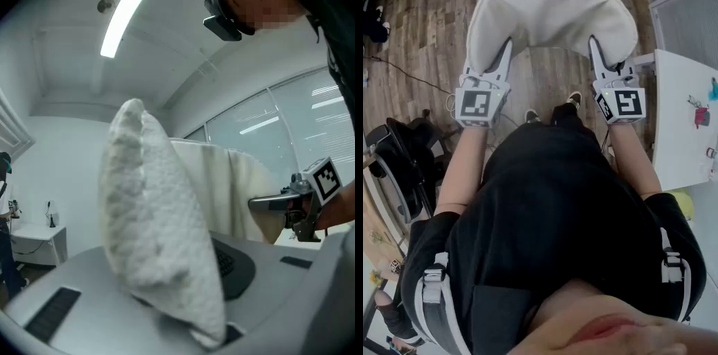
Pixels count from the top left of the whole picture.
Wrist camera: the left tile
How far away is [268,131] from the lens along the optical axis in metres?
1.000

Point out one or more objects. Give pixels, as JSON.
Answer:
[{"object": "cushion", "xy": [152, 229]}]

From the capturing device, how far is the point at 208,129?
175.7 cm

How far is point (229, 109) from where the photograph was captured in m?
1.418

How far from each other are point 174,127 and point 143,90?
4.168 feet

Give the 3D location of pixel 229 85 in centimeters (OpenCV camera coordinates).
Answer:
(93.1, -170.3, 142.8)

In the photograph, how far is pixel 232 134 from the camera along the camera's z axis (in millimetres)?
1411

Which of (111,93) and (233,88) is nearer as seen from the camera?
(233,88)

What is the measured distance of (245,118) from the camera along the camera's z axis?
123.0 cm

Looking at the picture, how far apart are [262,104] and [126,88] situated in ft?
9.169

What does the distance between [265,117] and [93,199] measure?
111.03 inches

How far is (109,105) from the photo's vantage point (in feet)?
6.173

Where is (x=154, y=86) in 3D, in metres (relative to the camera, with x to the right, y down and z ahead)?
(-0.580, -2.255, 2.087)

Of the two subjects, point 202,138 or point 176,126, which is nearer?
point 202,138

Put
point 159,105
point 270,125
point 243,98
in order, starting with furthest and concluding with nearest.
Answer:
point 159,105 → point 243,98 → point 270,125

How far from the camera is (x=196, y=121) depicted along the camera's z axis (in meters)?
2.029

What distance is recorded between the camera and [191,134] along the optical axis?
2.143 metres

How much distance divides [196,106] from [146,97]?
4.633ft
